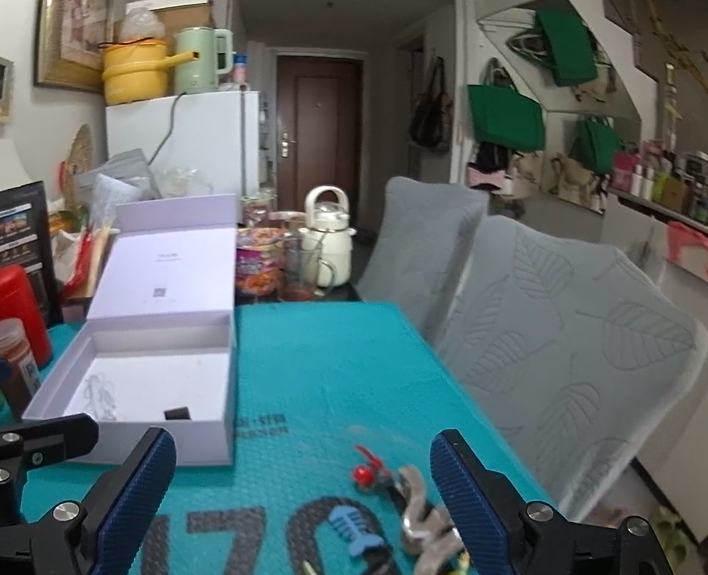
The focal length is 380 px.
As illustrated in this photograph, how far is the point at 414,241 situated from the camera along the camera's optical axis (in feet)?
3.240

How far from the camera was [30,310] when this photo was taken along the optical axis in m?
0.396

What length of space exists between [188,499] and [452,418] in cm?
29.6

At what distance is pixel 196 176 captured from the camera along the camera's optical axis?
87.9 cm

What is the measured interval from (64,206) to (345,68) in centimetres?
375.7

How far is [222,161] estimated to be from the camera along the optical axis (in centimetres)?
112.4

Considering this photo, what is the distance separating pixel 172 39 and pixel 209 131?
399 mm

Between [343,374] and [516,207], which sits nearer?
[343,374]

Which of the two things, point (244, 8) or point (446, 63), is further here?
point (244, 8)

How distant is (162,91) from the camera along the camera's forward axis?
39.62 inches

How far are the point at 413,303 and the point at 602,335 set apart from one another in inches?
20.14

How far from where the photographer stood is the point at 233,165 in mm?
1140

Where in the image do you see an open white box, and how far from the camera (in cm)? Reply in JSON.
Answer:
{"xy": [164, 381], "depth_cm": 42.6}

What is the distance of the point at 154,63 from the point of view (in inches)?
36.02

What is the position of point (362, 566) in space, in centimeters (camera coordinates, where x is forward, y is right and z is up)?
(23.9, 1.4, -21.5)

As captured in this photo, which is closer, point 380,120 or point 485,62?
point 485,62

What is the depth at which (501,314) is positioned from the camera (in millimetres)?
579

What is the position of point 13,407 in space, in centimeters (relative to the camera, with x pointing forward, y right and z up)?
(30.2, -40.3, -13.4)
